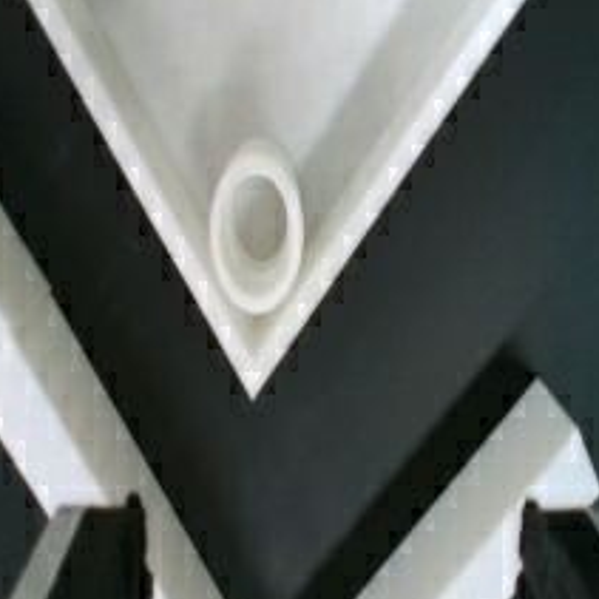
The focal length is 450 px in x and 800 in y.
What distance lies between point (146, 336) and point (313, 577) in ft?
0.32

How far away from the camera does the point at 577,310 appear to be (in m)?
0.19

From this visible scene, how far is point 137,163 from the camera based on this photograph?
14.7 cm

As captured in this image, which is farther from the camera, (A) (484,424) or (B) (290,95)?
(A) (484,424)

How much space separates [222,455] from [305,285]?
69 mm

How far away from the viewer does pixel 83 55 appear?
5.72 inches

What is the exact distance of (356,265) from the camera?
186 mm

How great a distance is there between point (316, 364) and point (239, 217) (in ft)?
0.16

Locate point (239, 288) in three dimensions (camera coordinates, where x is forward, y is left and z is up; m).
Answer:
(0.158, 0.021, 0.002)

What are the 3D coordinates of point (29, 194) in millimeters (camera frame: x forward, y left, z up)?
(175, 105, 23)

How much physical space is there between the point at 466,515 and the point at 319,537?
0.212 ft

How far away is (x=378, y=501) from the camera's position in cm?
20.4

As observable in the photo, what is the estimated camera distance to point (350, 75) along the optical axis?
17.5cm

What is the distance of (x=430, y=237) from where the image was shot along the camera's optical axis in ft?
0.61

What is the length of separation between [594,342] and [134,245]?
0.20m

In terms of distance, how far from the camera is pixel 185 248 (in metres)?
0.15

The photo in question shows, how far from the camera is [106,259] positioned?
181mm

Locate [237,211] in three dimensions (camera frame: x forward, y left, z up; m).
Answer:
(0.180, 0.025, 0.020)

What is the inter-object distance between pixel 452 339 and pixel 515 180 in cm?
4.4
